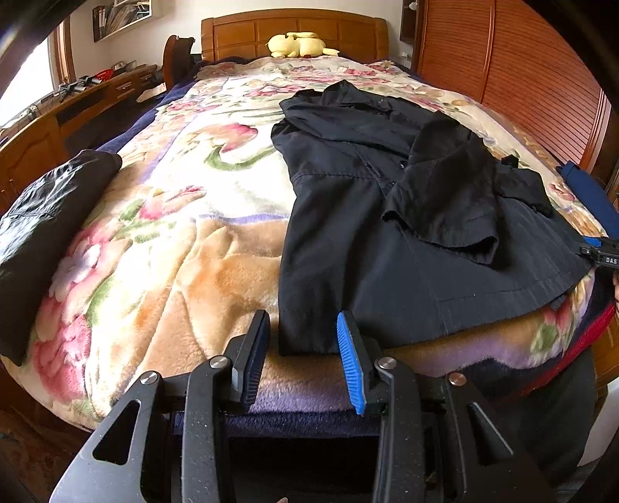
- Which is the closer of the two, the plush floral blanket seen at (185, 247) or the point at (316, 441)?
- The point at (316, 441).
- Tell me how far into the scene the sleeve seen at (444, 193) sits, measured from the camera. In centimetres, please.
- 18.7 cm.
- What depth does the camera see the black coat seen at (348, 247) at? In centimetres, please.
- 15.4 cm.
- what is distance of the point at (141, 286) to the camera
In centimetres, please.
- 14.0 cm.
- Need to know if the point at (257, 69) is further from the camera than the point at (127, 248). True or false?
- True.
